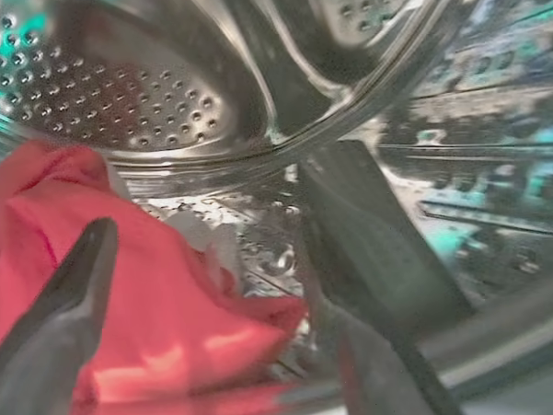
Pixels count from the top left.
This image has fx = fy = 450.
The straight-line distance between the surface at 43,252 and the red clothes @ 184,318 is 6 centimeters.
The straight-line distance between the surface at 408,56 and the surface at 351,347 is 29 centimeters.
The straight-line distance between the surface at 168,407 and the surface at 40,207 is 9 centimeters.
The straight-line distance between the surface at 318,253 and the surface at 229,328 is 10 centimeters.
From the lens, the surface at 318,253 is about 10 centimeters away.
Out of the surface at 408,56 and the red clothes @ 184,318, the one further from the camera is the surface at 408,56.
